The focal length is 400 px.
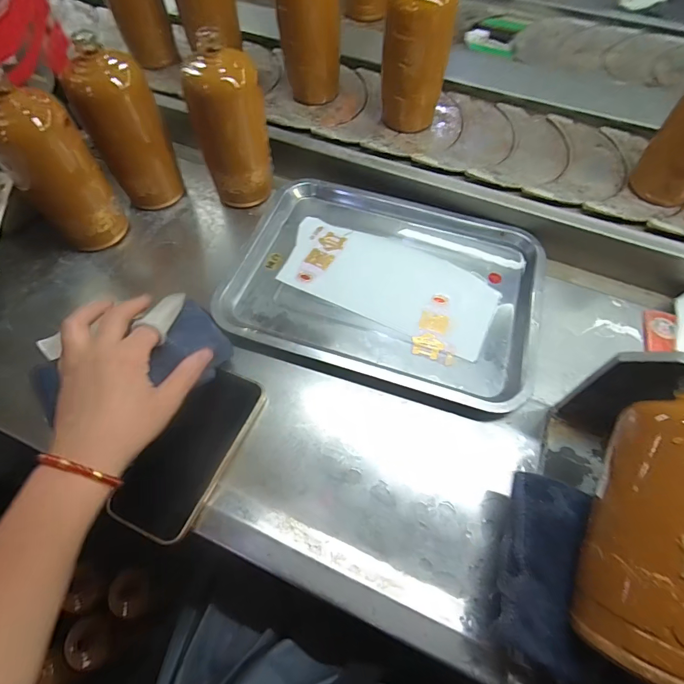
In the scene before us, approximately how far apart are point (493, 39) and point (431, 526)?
801mm

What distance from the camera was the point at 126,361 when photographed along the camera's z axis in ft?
1.051

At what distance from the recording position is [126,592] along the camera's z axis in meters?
0.731

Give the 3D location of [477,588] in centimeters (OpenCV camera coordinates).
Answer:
(11.1, 20.1, 32.8)

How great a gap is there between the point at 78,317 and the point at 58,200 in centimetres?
19.4

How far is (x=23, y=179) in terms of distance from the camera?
0.426 m

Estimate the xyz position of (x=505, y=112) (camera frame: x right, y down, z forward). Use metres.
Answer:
(0.244, -0.343, 0.600)

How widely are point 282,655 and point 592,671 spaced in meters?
0.251

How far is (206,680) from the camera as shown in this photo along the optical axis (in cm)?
38.4

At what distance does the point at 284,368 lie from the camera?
16.61 inches

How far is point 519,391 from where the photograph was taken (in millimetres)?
404

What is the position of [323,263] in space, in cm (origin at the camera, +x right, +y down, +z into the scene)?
(-2.3, -9.7, 50.0)

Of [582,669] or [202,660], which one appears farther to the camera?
[202,660]

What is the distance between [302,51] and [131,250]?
1.186 feet

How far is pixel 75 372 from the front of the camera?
317 millimetres

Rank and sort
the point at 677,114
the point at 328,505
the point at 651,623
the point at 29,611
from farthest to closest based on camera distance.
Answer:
the point at 677,114
the point at 328,505
the point at 29,611
the point at 651,623

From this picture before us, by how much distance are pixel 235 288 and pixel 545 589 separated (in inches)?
15.77

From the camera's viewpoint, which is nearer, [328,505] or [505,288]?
[328,505]

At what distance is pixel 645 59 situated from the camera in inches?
25.71

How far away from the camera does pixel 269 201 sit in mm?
551

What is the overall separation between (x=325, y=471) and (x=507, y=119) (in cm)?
56.2

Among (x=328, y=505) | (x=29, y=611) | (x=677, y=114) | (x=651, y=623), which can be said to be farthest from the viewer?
(x=677, y=114)

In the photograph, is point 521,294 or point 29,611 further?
point 521,294
